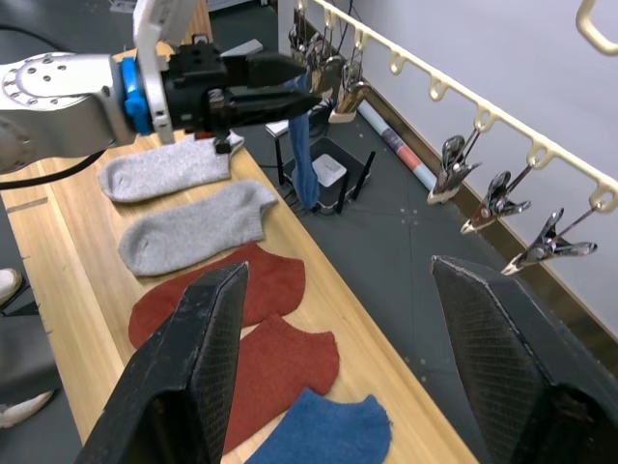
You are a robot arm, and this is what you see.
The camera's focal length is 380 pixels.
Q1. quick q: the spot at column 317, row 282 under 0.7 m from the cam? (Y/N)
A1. Y

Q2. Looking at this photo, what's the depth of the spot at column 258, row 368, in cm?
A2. Close to 37.8 cm.

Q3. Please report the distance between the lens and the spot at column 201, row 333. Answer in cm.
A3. Approximately 6.9 cm.

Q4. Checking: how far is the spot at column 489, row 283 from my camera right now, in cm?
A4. Estimated at 7.9 cm.

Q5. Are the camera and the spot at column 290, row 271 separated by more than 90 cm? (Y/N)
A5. N

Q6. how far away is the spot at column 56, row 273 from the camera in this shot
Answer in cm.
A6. Estimated at 41.0 cm.

